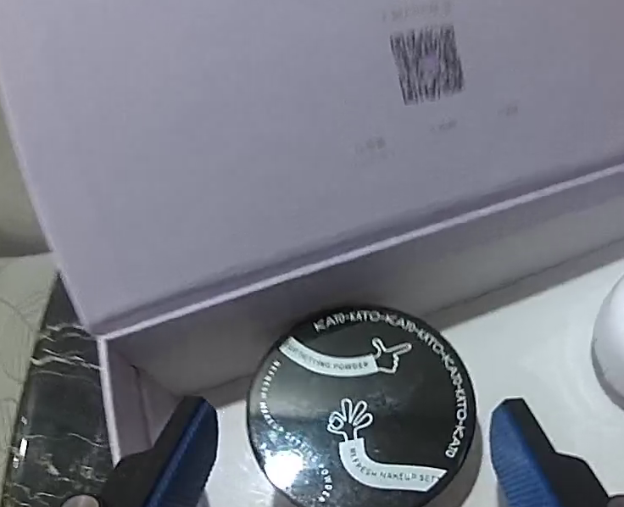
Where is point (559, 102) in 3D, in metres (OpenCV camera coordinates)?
(0.073, -0.046, 0.138)

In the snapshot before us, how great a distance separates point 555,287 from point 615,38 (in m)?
0.10

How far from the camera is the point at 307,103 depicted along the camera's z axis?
129 millimetres

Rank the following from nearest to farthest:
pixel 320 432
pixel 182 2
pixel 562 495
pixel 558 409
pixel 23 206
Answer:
pixel 562 495 < pixel 182 2 < pixel 320 432 < pixel 558 409 < pixel 23 206

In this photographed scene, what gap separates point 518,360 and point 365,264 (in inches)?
2.89

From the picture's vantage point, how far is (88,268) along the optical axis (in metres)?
0.13

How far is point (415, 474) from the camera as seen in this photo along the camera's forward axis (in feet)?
0.43

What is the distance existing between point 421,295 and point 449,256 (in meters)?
0.02

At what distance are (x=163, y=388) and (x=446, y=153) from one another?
11.7 centimetres

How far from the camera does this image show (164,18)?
0.12 metres

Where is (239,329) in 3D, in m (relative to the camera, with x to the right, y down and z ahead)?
(-0.022, 0.023, 0.155)

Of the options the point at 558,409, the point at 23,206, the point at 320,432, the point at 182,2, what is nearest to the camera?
the point at 182,2

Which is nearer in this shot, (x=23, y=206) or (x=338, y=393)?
(x=338, y=393)

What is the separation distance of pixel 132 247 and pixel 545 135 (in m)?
0.12

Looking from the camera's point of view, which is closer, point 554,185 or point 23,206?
point 554,185

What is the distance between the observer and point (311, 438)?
5.47 inches

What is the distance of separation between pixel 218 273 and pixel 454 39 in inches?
3.52

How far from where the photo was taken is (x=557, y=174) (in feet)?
0.48

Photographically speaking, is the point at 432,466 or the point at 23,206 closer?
the point at 432,466

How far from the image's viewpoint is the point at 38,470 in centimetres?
17.6

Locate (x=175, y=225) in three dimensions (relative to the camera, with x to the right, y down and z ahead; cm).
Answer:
(-3.6, -0.7, 13.3)

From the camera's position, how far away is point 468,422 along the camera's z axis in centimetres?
13.6

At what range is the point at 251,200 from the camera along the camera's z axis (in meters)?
0.13
